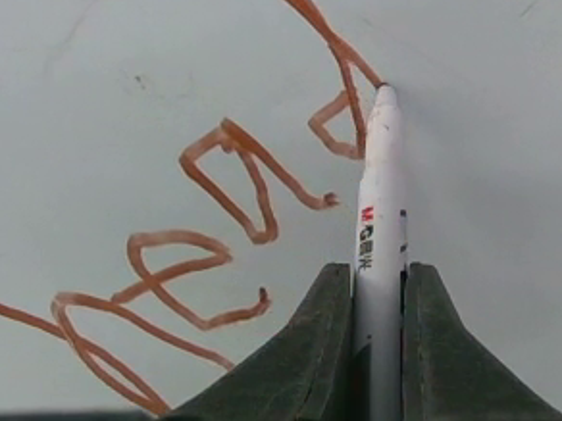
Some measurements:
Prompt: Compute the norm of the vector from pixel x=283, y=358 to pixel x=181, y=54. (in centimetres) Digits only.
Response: 8.3

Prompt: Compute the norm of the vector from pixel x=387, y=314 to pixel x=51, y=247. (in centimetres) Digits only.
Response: 9.1

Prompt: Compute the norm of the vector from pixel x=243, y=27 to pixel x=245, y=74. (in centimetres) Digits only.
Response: 1.0

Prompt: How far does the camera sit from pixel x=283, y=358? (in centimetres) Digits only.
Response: 9.7

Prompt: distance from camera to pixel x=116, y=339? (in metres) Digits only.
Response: 0.190

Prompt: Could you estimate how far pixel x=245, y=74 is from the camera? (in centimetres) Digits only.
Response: 16.3

